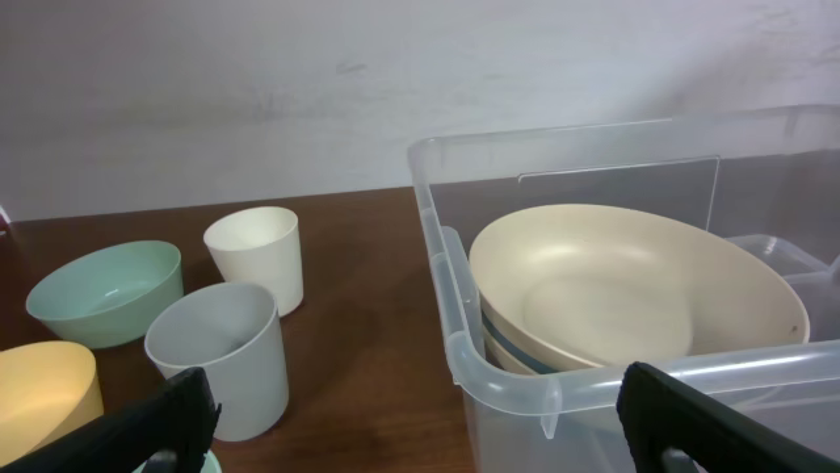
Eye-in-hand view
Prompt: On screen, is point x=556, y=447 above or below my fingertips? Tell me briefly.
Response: In the picture, point x=556, y=447 is below the fingertips.

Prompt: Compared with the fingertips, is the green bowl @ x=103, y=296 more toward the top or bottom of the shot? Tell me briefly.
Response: The green bowl @ x=103, y=296 is closer to the top edge than the fingertips.

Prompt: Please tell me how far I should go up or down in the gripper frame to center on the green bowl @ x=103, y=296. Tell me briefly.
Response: It's 6.4 inches down in the gripper's frame.

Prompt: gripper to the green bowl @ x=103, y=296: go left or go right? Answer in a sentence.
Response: In this image, the green bowl @ x=103, y=296 sits on the gripper's left.

